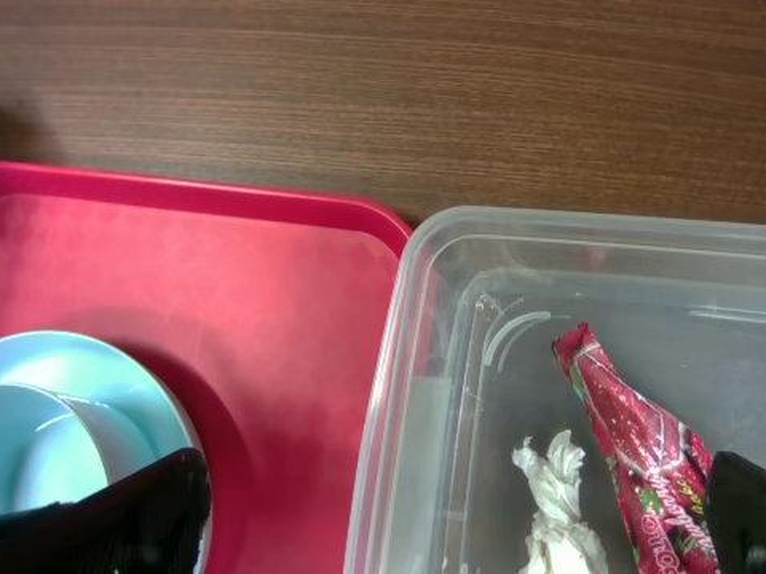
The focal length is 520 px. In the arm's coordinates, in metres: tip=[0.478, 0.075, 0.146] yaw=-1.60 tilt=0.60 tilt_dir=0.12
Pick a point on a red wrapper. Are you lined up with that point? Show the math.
Red wrapper: pixel (658, 455)
Going straight down, the gripper lands at: (490, 413)
Offset right in the image ≈ 0.069 m
Offset up in the image ≈ -0.015 m
Image right, in the arm's axes = (cos(yaw), sin(yaw)) = (cos(-1.60), sin(-1.60)) = (-0.029, -1.000)
Image up, in the arm's axes = (-sin(yaw), cos(yaw)) = (1.000, -0.029)
Move = offset right * image right + offset up * image up = 0.069 * (-0.029, -1.000) + (-0.015) * (1.000, -0.029) = (-0.017, -0.069) m
Goal = tip + move = (0.478, 0.075) + (-0.017, -0.069) = (0.461, 0.006) m
Distance to move = sqrt((-0.017)^2 + (-0.069)^2) = 0.071 m
Lined up (within 0.02 m)? 0.071 >= 0.02, so no
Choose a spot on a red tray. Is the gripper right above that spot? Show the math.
Red tray: pixel (225, 278)
Going straight down, the gripper lands at: (490, 413)
Offset right in the image ≈ -0.139 m
Offset up in the image ≈ 0.067 m
Image right, in the arm's axes = (cos(yaw), sin(yaw)) = (cos(-1.60), sin(-1.60)) = (-0.029, -1.000)
Image up, in the arm's axes = (-sin(yaw), cos(yaw)) = (1.000, -0.029)
Move = offset right * image right + offset up * image up = -0.139 * (-0.029, -1.000) + 0.067 * (1.000, -0.029) = (0.071, 0.137) m
Goal = tip + move = (0.478, 0.075) + (0.071, 0.137) = (0.549, 0.212) m
Distance to move = sqrt(0.071^2 + 0.137^2) = 0.154 m
Lined up (within 0.02 m)? 0.154 >= 0.02, so no
